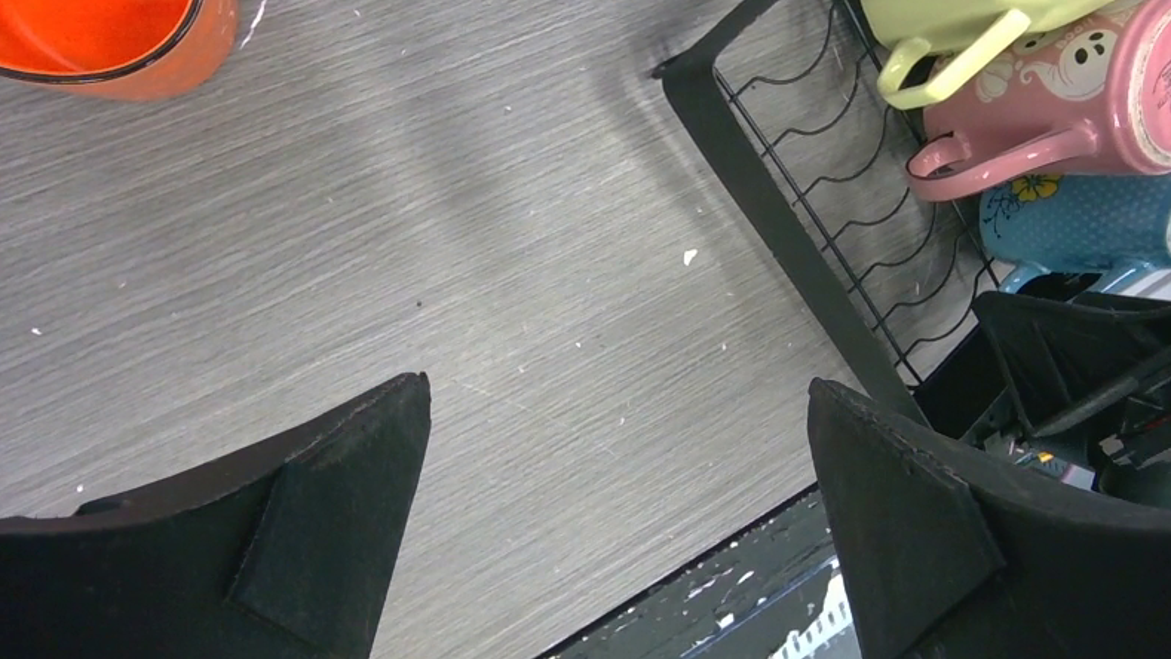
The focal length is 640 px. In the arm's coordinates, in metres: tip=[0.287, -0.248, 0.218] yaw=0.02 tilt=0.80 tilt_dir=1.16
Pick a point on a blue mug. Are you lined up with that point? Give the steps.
Blue mug: at (1110, 224)
Going straight down, the gripper lands at: (469, 285)
Offset right in the image ≈ 0.334 m
Offset up in the image ≈ 0.032 m
Image right, in the arm's axes = (cos(yaw), sin(yaw)) = (cos(0.02), sin(0.02)) = (1.000, 0.020)
Image up, in the arm's axes = (-sin(yaw), cos(yaw)) = (-0.020, 1.000)
Move = offset right · image right + offset up · image up = 0.334 · (1.000, 0.020) + 0.032 · (-0.020, 1.000) = (0.333, 0.039) m
Goal = tip + move = (0.287, -0.248) + (0.333, 0.039) = (0.620, -0.209) m
Length of the move = √(0.333² + 0.039²) = 0.335 m
Lined up (within 0.02 m)? 0.335 ≥ 0.02, so no
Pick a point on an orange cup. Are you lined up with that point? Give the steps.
Orange cup: at (117, 17)
Going straight down, the gripper lands at: (469, 285)
Offset right in the image ≈ -0.136 m
Offset up in the image ≈ 0.116 m
Image right, in the arm's axes = (cos(yaw), sin(yaw)) = (cos(0.02), sin(0.02)) = (1.000, 0.020)
Image up, in the arm's axes = (-sin(yaw), cos(yaw)) = (-0.020, 1.000)
Move = offset right · image right + offset up · image up = -0.136 · (1.000, 0.020) + 0.116 · (-0.020, 1.000) = (-0.138, 0.113) m
Goal = tip + move = (0.287, -0.248) + (-0.138, 0.113) = (0.149, -0.135) m
Length of the move = √((-0.138)² + 0.113²) = 0.178 m
Lined up (within 0.02 m)? 0.178 ≥ 0.02, so no
